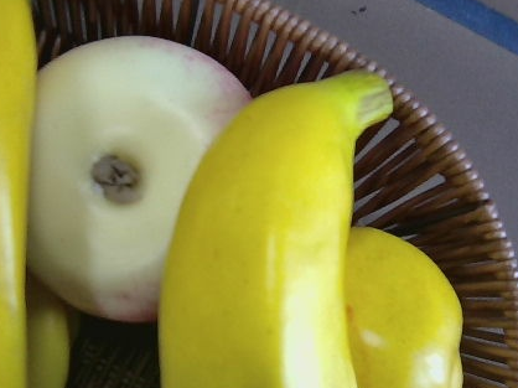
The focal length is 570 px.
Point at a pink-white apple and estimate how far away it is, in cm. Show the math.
Location: (134, 107)
Edge pixels: (55, 292), (164, 40)
Apparent size = sqrt((164 - 55)^2 + (292 - 40)^2) = 275 px
True size: about 7.2 cm
Distance from the camera = focal length * true size / apparent size = 570 * 7.2 / 275 = 14.9 cm
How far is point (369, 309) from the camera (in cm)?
13.9
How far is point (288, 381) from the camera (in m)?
0.103
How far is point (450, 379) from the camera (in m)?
0.145
